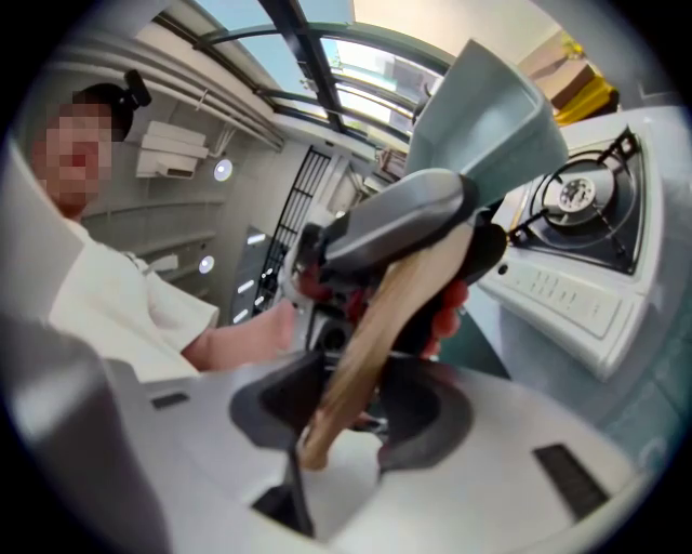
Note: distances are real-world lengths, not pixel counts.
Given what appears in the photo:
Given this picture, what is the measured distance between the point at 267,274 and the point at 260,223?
198.2 cm

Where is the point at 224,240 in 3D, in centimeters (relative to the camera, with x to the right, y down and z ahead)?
(-498.2, -131.1, 553.0)

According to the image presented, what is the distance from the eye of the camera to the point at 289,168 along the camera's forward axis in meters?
4.654

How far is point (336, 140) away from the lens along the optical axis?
128.70 inches

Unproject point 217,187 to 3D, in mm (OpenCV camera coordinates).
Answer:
(-4583, -2999, 4400)

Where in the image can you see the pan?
(488,118)

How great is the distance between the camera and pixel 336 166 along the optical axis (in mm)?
4409

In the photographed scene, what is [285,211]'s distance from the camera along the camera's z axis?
513.9cm

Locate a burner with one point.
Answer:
(580, 195)

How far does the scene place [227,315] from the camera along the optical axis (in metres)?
6.631

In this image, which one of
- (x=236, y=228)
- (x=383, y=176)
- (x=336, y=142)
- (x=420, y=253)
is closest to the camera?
(x=420, y=253)

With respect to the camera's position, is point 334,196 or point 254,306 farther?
point 254,306

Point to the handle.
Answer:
(368, 347)

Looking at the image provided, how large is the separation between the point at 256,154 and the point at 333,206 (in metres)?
3.397

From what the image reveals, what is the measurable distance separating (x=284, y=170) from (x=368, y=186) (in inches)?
110.95

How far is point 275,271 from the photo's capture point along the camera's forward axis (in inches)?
236.54

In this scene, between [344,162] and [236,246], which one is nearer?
[344,162]

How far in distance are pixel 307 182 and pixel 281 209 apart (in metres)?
1.258

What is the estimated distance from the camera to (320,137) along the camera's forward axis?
336.3 cm

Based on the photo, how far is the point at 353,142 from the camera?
127.83 inches
